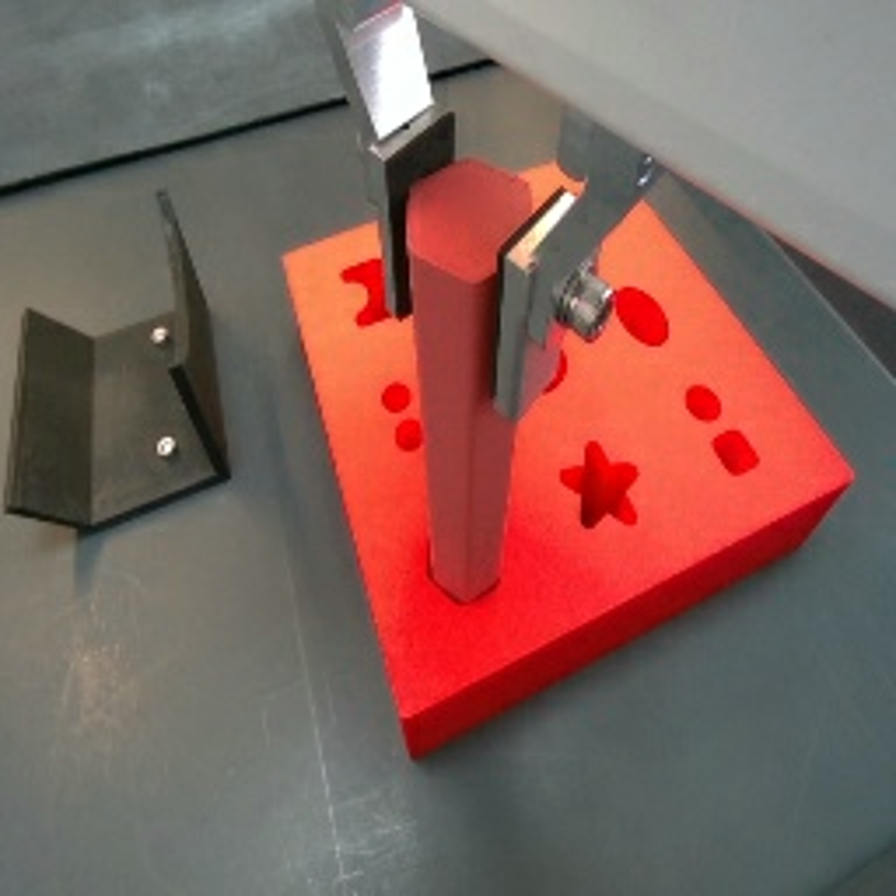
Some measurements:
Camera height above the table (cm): 26
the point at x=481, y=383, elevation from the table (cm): 16
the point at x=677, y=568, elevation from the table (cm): 5
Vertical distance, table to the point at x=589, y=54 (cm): 22
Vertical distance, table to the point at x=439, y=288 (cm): 18
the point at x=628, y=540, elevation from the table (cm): 5
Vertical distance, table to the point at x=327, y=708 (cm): 0
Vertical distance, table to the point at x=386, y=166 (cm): 19
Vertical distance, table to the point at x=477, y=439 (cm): 14
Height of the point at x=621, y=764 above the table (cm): 0
